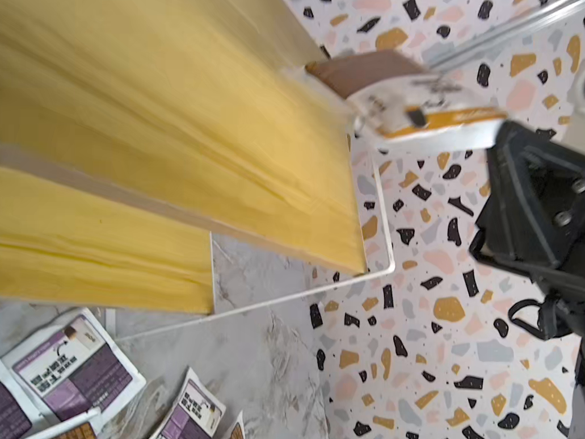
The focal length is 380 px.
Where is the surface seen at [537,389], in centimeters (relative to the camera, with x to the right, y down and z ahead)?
(47.1, 30.6, 65.4)

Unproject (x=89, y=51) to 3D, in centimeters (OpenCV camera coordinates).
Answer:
(-7.1, -5.5, 15.5)

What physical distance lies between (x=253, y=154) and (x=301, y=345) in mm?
633

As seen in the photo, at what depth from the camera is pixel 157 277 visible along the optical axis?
35.8 cm

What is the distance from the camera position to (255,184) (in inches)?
8.54

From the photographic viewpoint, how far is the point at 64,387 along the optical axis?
41.3cm

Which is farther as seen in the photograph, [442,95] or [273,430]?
[273,430]

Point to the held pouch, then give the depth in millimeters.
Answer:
(427,109), 166 millimeters

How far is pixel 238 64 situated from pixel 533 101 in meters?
0.727

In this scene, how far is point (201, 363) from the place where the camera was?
1.878 feet

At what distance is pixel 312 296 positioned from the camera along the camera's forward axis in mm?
926

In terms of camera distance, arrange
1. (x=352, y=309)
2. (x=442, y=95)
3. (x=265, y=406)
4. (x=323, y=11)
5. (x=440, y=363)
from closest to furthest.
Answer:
(x=442, y=95) → (x=265, y=406) → (x=323, y=11) → (x=440, y=363) → (x=352, y=309)

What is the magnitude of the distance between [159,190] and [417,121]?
10.8 centimetres

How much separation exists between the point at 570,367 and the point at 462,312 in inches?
8.47

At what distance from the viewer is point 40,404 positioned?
0.397m

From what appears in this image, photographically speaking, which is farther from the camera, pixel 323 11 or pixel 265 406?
pixel 323 11

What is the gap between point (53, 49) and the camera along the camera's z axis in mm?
143

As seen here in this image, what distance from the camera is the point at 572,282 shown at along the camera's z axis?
18.9 cm
